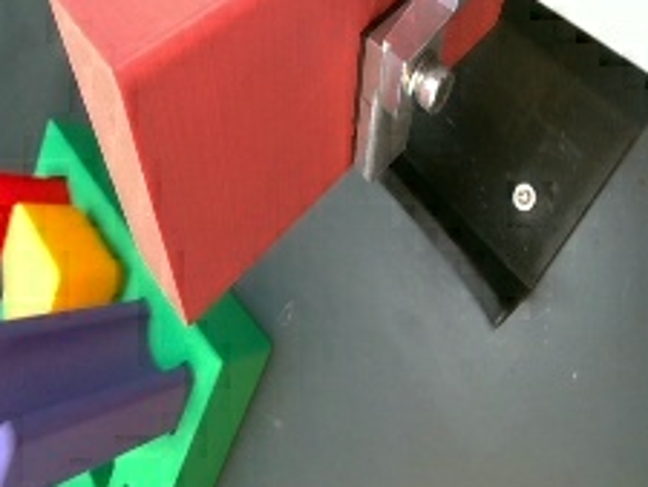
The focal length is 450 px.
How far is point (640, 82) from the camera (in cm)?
18.3
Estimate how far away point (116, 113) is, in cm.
8.5
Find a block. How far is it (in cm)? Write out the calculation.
Pixel: (56, 260)
Endpoints: (1, 260), (116, 260)
Apparent size = 116 − 1 = 115 px
Actual size ≈ 7.4 cm
Depth = focal length × actual size / apparent size = 450 × 7.4 / 115 = 29.0 cm
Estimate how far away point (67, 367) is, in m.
0.242
